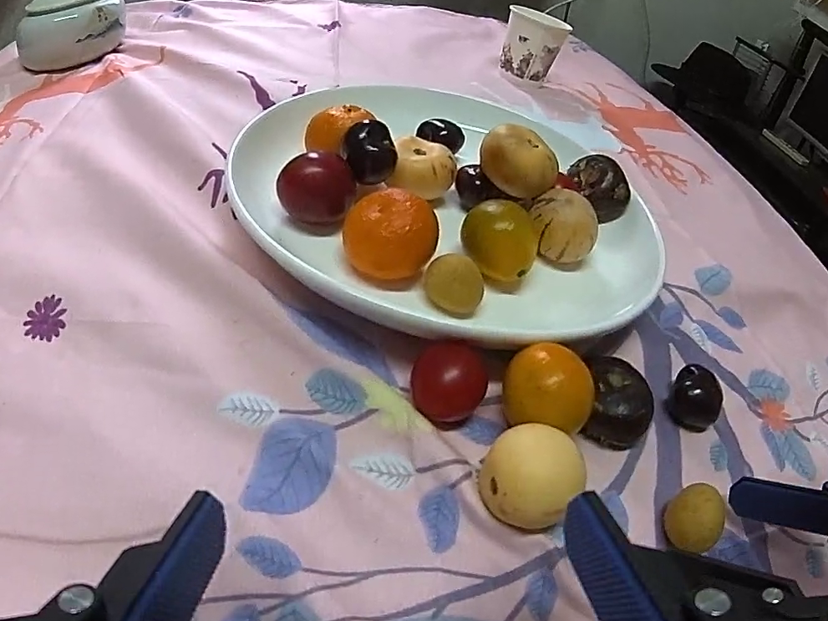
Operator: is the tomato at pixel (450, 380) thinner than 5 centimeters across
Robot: Yes
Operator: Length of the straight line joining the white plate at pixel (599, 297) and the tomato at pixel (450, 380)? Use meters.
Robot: 0.123
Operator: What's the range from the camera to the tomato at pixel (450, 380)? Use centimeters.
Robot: 19.3
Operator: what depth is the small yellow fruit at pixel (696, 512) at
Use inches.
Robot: 6.7
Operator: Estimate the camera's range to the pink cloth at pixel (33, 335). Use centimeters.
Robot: 19.7
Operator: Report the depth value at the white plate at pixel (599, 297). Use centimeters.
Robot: 26.4
